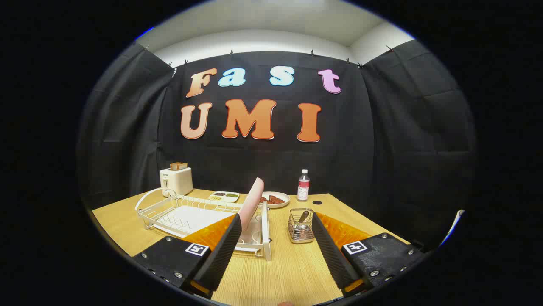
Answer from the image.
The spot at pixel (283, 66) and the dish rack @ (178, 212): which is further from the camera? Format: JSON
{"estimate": "spot at pixel (283, 66)"}

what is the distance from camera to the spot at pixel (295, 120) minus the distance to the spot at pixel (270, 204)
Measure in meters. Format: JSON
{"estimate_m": 0.258}

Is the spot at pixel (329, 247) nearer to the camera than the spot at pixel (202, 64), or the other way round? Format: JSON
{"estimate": "spot at pixel (329, 247)"}

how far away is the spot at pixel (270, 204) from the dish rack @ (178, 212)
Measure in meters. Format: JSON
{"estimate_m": 0.398}

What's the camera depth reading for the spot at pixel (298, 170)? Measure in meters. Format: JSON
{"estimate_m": 0.856}

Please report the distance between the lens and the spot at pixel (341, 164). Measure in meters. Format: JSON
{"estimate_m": 0.848}

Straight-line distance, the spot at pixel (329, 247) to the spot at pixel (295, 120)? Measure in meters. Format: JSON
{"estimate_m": 0.851}

